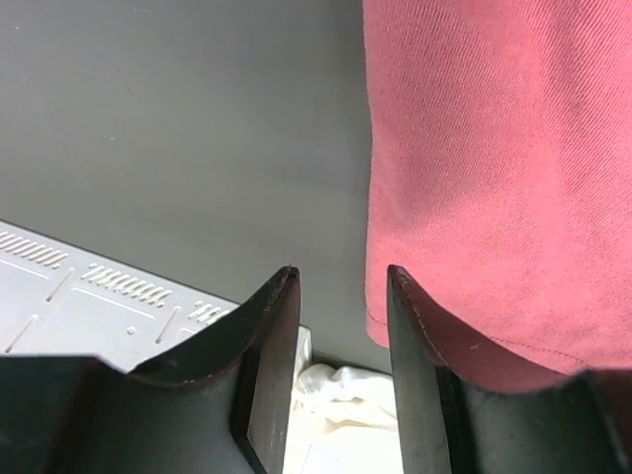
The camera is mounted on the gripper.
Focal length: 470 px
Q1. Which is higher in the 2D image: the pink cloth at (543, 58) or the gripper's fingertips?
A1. The pink cloth at (543, 58).

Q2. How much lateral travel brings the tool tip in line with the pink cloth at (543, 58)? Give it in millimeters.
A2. Right: 46 mm.

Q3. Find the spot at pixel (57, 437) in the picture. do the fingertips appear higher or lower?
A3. Higher.

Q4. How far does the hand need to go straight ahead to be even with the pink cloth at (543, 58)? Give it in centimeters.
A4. About 1.7 cm.

